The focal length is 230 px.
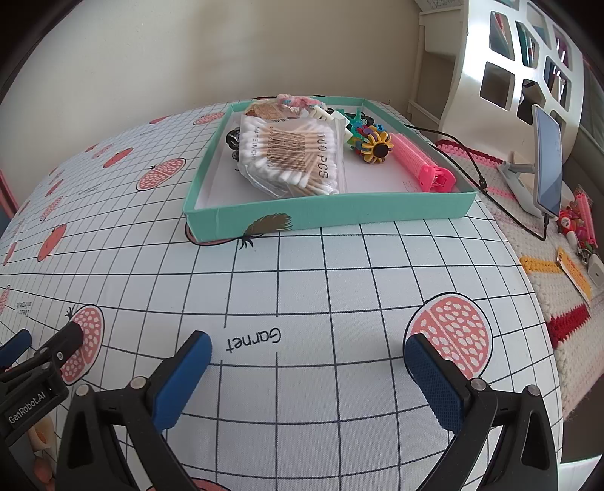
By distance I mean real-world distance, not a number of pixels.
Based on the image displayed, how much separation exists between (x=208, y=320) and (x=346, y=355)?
7.9 centimetres

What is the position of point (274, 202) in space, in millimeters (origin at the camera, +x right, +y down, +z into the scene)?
(-19, -39, 137)

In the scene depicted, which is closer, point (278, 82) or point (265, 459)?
point (265, 459)

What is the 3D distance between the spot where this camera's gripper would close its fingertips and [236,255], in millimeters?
69

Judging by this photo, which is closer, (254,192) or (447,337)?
(447,337)

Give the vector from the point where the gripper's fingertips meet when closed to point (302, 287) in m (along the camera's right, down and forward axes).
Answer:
(-0.003, -0.024, 0.007)

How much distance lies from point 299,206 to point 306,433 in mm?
128

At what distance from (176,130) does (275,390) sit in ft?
1.498

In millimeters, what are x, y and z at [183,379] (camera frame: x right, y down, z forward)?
(-49, 45, 76)

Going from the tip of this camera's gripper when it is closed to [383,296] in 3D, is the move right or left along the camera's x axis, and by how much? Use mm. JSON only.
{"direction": "right", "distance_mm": 45}

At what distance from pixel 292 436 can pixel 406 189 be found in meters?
0.213

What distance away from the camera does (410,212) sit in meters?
0.164

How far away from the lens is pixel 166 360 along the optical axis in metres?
0.075

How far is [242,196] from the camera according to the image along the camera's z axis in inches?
7.34

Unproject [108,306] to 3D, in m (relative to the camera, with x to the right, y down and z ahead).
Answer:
(-0.146, 0.030, 0.123)

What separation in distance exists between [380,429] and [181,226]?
0.642 ft

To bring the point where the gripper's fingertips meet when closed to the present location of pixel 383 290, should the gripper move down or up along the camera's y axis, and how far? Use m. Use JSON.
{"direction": "up", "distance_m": 0.022}

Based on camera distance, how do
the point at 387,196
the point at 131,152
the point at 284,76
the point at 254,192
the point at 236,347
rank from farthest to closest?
1. the point at 284,76
2. the point at 131,152
3. the point at 254,192
4. the point at 387,196
5. the point at 236,347

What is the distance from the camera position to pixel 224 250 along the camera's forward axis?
6.04 inches

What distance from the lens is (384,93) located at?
1.514ft

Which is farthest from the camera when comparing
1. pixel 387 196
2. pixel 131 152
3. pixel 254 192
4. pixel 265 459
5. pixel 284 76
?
pixel 284 76

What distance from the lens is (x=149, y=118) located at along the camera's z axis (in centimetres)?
46.4

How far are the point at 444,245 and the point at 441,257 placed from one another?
15mm

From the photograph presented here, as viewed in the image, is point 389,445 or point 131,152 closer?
point 389,445

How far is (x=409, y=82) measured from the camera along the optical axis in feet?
1.379

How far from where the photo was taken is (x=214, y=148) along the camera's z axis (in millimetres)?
209

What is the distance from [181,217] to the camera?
0.177 meters
